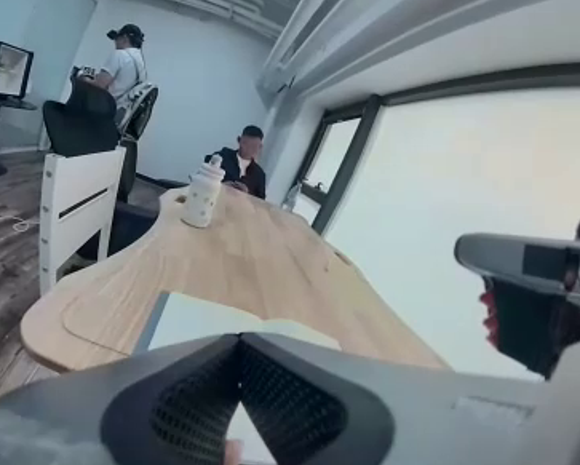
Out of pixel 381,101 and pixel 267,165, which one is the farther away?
pixel 267,165

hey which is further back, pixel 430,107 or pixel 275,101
pixel 275,101

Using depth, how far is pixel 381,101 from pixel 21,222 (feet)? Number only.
8.9

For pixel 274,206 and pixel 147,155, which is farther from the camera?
pixel 147,155

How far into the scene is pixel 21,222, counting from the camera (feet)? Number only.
3.3

